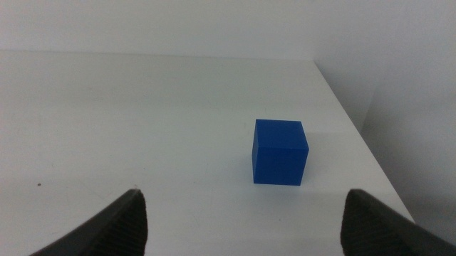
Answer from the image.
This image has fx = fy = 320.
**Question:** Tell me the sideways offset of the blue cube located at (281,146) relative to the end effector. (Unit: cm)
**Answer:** Right by 4.4 cm.

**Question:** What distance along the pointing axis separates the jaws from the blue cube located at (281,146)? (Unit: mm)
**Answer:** 182 mm.

